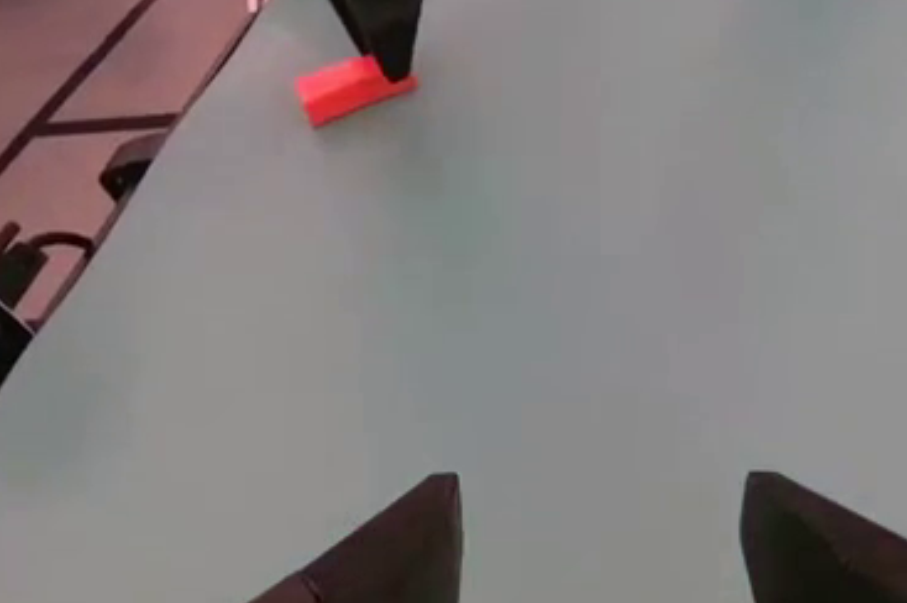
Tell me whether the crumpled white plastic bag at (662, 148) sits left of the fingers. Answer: crumpled white plastic bag not visible
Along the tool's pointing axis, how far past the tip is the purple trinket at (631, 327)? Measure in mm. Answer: purple trinket not visible
